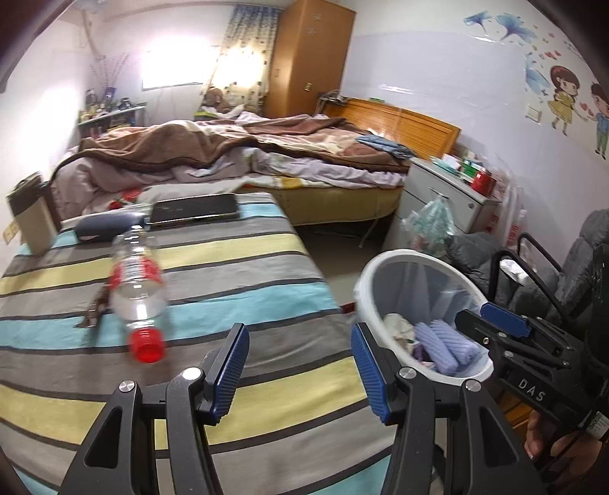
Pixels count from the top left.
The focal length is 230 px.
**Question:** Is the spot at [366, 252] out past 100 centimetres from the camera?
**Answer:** yes

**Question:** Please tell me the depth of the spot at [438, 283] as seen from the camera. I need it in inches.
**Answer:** 14.5

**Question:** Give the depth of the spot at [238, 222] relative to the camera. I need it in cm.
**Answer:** 35.4

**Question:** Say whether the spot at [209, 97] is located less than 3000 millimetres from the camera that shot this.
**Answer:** yes

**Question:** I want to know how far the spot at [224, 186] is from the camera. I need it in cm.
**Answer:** 72.7

